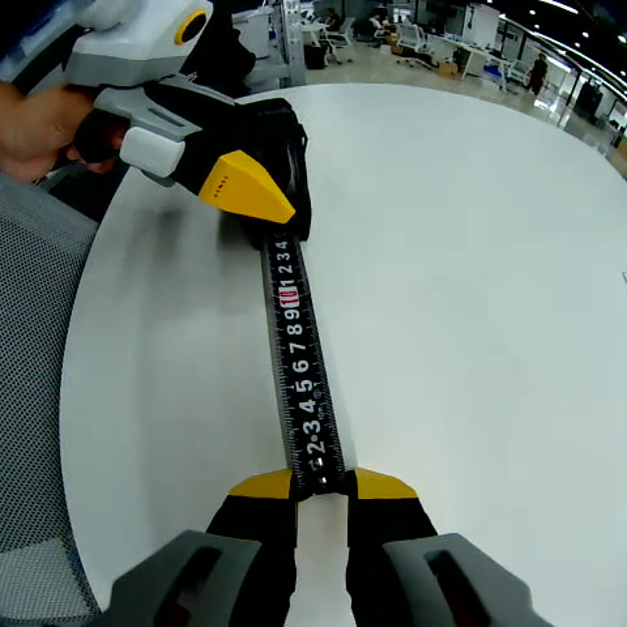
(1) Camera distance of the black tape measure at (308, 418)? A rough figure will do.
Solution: 11 cm
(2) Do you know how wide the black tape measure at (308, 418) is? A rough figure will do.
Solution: 2 cm
